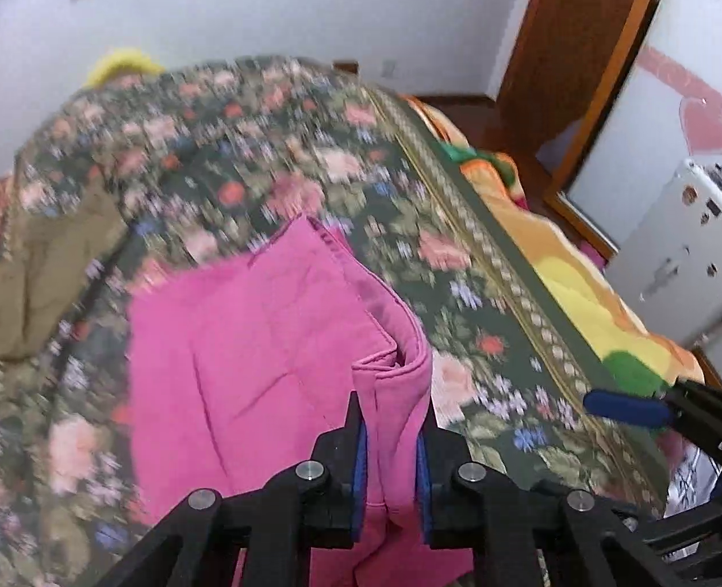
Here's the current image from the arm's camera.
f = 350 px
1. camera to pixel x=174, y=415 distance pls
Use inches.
Somewhere near 7.1 inches.
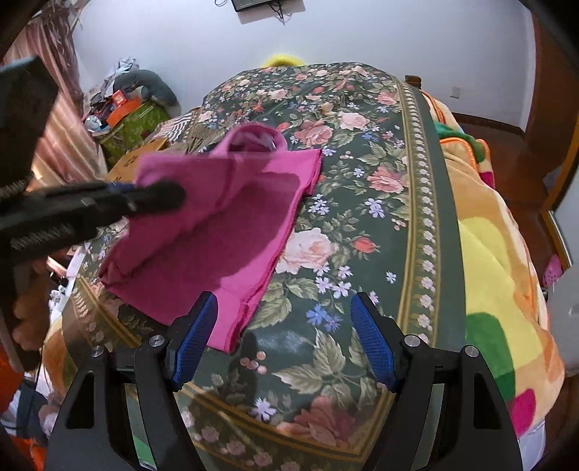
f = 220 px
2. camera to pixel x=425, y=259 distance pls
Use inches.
Somewhere near 7.1 inches.
